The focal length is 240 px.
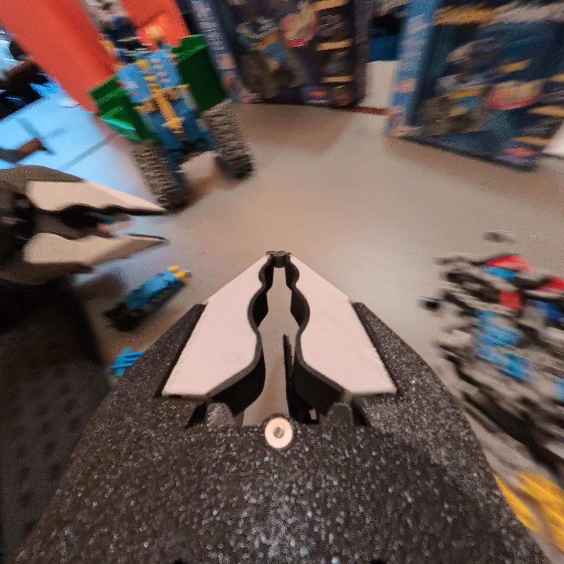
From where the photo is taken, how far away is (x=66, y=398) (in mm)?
216

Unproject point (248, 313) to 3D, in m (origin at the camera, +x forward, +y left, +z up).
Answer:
(0.090, 0.013, -0.012)

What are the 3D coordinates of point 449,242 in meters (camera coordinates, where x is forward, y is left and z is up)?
(0.225, -0.160, 0.038)

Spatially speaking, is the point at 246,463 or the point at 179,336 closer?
the point at 246,463

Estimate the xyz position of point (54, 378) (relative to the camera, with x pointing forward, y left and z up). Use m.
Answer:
(0.231, 0.222, -0.094)

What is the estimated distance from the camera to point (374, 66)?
18.32 inches

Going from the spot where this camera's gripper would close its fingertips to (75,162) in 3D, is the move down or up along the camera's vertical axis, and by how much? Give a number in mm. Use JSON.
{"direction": "up", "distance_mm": 294}

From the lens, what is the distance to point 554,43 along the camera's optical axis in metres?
0.191

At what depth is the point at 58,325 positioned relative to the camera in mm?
272

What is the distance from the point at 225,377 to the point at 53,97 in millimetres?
1902

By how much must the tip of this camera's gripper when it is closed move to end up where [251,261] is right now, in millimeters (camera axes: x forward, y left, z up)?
(124, 35, 8)

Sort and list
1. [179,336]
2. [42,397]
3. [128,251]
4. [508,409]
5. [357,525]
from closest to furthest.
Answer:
[357,525] → [179,336] → [508,409] → [128,251] → [42,397]

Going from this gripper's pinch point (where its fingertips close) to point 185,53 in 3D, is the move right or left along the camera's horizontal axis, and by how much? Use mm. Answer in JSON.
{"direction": "left", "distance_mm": 255}

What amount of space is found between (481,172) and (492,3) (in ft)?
0.453

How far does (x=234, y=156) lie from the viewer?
1.135 feet

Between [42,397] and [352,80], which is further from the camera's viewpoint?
[352,80]

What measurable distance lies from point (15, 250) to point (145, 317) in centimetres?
12.0

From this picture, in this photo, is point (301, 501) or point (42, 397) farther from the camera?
point (42, 397)

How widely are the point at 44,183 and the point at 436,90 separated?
15.68 inches

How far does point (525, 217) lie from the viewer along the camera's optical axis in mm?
219

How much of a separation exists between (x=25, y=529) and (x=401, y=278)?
34.4cm

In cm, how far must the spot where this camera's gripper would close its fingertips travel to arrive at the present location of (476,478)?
12.5

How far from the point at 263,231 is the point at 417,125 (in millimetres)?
238

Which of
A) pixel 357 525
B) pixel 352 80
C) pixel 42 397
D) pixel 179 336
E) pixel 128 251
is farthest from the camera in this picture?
pixel 352 80

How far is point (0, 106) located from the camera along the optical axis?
2.033 metres

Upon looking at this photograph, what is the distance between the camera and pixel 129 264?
1.086 feet

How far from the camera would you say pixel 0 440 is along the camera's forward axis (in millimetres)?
209
